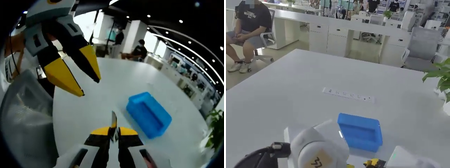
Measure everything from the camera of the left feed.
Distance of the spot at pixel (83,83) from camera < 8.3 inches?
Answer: no
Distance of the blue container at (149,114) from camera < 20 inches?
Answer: yes
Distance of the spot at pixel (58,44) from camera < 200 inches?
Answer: yes
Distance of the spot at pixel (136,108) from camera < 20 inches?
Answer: yes
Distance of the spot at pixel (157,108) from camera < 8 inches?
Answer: no
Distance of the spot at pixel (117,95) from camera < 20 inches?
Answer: yes
